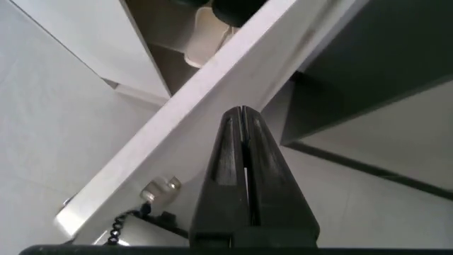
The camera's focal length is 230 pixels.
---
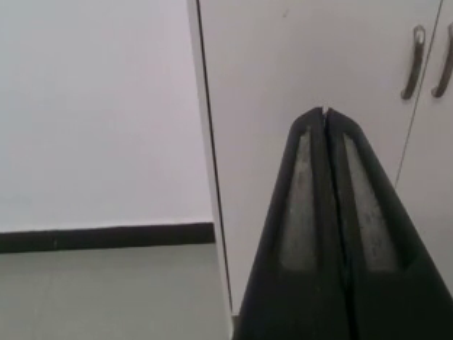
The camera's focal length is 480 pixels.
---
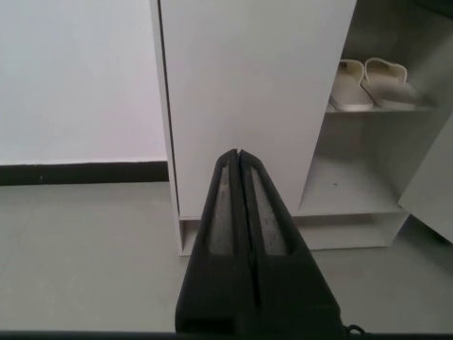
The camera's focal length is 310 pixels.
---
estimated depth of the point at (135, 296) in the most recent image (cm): 60.1
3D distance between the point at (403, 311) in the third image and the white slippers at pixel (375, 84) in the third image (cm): 43.7
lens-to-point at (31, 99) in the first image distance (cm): 83.9
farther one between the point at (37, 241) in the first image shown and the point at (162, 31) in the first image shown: point at (37, 241) in the first image shown
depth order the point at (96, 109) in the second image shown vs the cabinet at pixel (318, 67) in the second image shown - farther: point at (96, 109) in the second image shown
